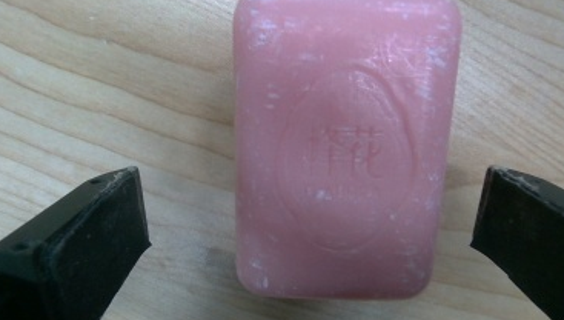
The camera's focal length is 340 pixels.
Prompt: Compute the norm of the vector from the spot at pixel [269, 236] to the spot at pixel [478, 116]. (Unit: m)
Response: 0.075 metres

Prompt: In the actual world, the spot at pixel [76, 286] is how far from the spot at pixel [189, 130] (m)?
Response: 0.049 metres

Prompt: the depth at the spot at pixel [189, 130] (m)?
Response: 0.096 metres

